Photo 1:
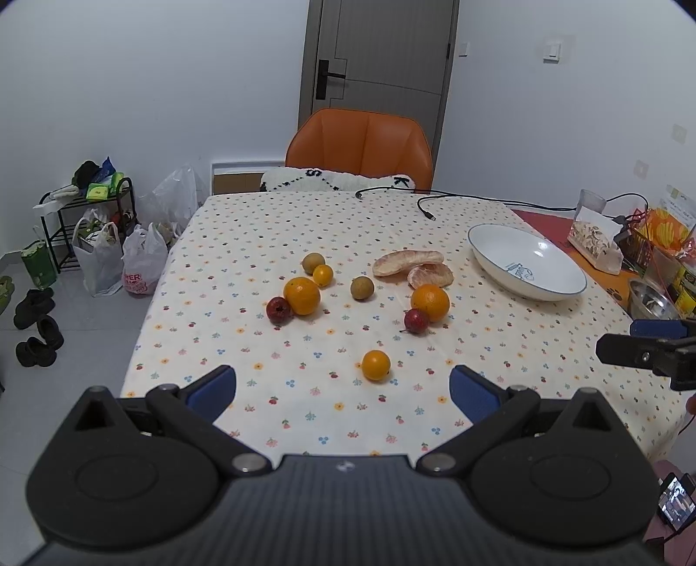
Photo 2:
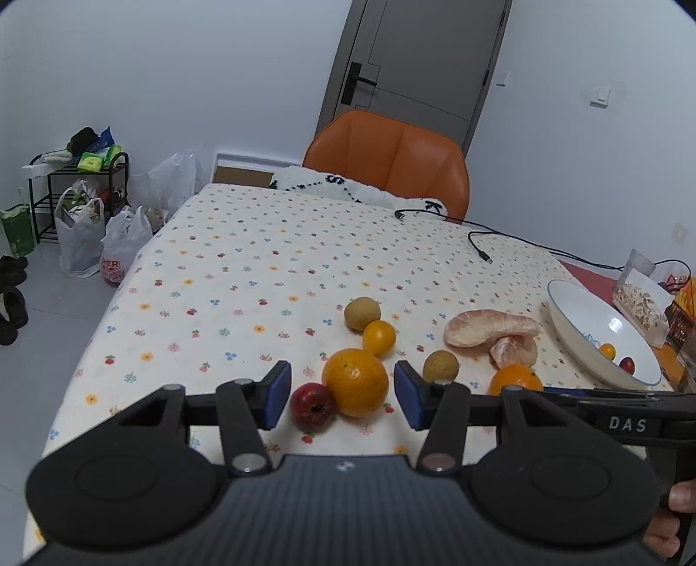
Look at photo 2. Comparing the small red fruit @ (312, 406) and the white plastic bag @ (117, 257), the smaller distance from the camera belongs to the small red fruit.
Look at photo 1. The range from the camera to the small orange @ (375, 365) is twenty-seven centimetres.
